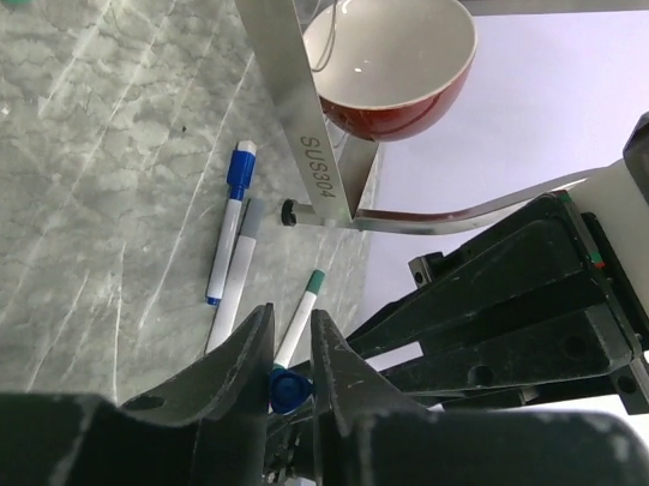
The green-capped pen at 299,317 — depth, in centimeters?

Approx. 45.9 centimeters

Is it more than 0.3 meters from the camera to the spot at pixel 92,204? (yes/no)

No

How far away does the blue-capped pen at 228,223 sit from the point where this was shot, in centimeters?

Approx. 31.0 centimeters

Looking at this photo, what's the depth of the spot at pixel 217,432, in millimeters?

Approx. 62 millimeters

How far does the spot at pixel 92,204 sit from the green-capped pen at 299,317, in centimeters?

Approx. 27.6 centimeters

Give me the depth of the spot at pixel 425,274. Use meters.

Approx. 0.228 meters

